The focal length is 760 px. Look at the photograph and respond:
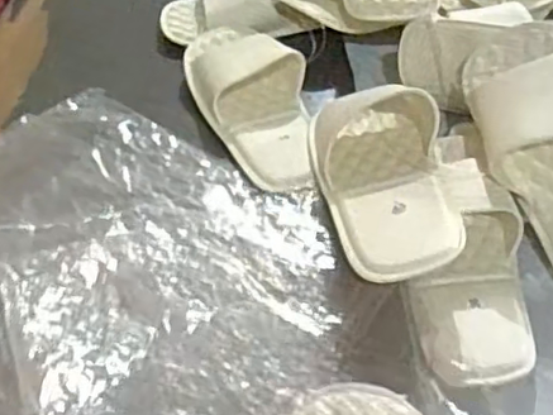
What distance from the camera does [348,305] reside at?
22.66 inches

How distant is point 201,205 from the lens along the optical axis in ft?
2.101

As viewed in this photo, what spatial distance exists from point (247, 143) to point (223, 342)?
0.683 feet

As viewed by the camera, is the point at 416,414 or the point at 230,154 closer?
the point at 416,414

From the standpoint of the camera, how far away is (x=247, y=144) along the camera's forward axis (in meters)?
0.694

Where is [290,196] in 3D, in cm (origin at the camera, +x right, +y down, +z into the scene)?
(1.2, -1.0, 64.2)

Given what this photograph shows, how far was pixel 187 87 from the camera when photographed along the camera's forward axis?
750 mm

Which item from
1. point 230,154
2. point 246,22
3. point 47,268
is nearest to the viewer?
point 47,268

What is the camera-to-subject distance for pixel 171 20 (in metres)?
0.822

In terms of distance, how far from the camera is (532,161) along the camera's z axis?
0.604 meters

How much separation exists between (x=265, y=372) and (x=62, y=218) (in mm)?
226

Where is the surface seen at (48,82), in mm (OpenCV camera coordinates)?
(-236, -131, 803)

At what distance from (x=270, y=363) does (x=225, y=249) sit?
0.347 ft

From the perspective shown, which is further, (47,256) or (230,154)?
(230,154)

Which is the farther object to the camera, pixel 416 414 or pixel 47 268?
pixel 47 268

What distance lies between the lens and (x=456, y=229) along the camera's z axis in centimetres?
53.6

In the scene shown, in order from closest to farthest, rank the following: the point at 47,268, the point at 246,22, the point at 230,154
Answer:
the point at 47,268 < the point at 230,154 < the point at 246,22

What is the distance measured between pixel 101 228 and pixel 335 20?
322 mm

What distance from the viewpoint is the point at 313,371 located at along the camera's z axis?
545 millimetres

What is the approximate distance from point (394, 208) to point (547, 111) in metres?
0.145

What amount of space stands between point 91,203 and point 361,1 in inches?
12.75

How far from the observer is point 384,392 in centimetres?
48.6

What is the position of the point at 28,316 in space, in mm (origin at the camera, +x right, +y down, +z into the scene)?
(-168, 73, 543)
